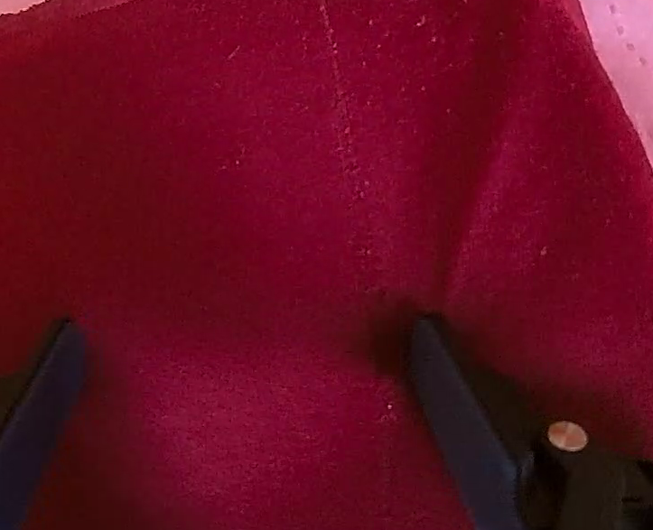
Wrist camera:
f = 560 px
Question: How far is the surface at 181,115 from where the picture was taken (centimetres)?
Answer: Roughly 16.1 centimetres.

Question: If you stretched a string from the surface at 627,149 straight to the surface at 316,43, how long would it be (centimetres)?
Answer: Straight line: 9.8 centimetres.

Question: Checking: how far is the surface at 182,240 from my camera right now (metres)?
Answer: 0.147 metres.

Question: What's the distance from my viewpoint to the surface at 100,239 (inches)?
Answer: The camera is 6.0 inches from the surface at 100,239.

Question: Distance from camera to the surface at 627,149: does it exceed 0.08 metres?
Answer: yes

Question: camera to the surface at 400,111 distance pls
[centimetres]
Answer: About 15.3 centimetres.

